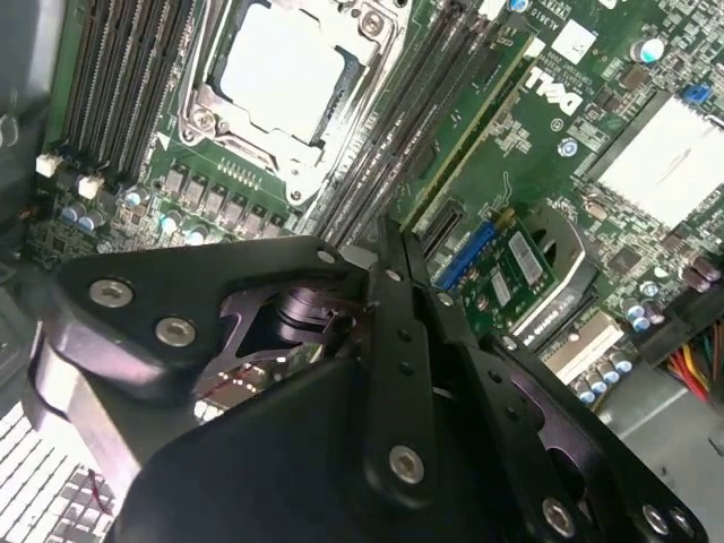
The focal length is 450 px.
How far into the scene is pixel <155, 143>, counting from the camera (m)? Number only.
0.210
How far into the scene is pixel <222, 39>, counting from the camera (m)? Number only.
0.180
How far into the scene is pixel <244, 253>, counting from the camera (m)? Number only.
0.102
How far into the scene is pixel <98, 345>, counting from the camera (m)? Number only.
0.067
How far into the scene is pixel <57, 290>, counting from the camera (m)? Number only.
0.069
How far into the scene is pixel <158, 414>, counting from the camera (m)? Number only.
0.069
